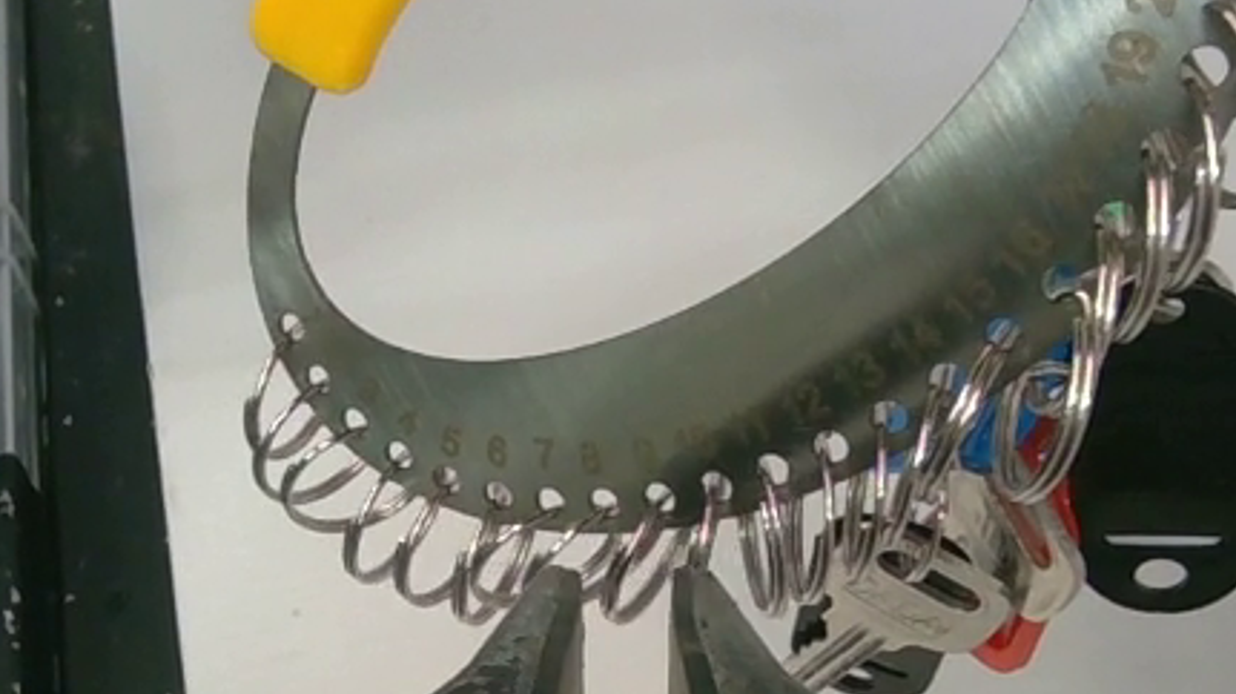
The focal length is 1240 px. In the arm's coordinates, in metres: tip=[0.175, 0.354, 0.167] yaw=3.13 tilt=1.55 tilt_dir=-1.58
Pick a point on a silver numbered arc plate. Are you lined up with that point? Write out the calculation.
Silver numbered arc plate: at (666, 405)
Spot straight below the gripper: (623, 592)
Offset right in the image ≈ 0.005 m
Offset up in the image ≈ 0.008 m
Image right, in the arm's axes = (cos(yaw), sin(yaw)) = (cos(3.13), sin(3.13)) = (-1.000, 0.012)
Image up, in the arm's axes = (-sin(yaw), cos(yaw)) = (-0.012, -1.000)
Move = offset right × image right + offset up × image up = 0.005 × (-1.000, 0.012) + 0.008 × (-0.012, -1.000) = (-0.005, -0.008) m
New position = tip + move = (0.175, 0.354) + (-0.005, -0.008) = (0.170, 0.346) m
Distance to move = √((-0.005)² + (-0.008)²) = 0.009 m
Lined up (within 0.02 m)? 0.009 < 0.02, so yes
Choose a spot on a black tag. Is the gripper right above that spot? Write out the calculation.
Black tag: at (1162, 480)
Spot straight below the gripper: (623, 592)
Offset right in the image ≈ 0.061 m
Offset up in the image ≈ 0.004 m
Image right, in the arm's axes = (cos(yaw), sin(yaw)) = (cos(3.13), sin(3.13)) = (-1.000, 0.012)
Image up, in the arm's axes = (-sin(yaw), cos(yaw)) = (-0.012, -1.000)
Move = offset right × image right + offset up × image up = 0.061 × (-1.000, 0.012) + 0.004 × (-0.012, -1.000) = (-0.061, -0.003) m
New position = tip + move = (0.175, 0.354) + (-0.061, -0.003) = (0.114, 0.351) m
Distance to move = √((-0.061)² + (-0.003)²) = 0.061 m
Lined up (within 0.02 m)? 0.061 ≥ 0.02, so no
